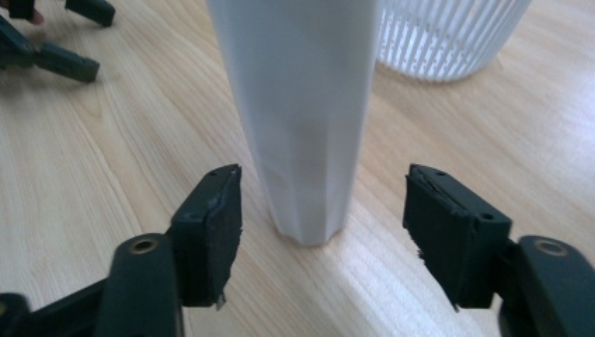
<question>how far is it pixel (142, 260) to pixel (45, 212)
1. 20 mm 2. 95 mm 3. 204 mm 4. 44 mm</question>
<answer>3</answer>
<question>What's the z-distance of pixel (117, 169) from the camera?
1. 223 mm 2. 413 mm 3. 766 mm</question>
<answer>1</answer>
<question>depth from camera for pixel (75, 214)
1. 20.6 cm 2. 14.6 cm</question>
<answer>1</answer>
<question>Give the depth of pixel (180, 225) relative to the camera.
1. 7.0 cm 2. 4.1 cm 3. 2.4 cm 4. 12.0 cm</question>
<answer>1</answer>
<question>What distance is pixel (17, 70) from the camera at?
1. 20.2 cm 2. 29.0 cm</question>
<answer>2</answer>
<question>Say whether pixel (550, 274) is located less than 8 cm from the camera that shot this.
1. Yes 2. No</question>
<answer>1</answer>
